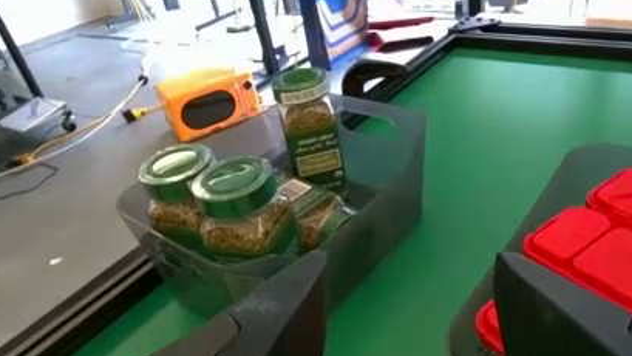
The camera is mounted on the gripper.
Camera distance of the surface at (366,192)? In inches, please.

16.9 in

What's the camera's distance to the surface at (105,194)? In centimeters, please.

256.6 cm

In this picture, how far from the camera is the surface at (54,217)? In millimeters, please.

2471 mm

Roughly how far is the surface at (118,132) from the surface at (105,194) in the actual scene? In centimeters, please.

77.1 cm

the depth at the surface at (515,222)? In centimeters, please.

37.4 cm

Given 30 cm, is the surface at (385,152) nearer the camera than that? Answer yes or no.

no

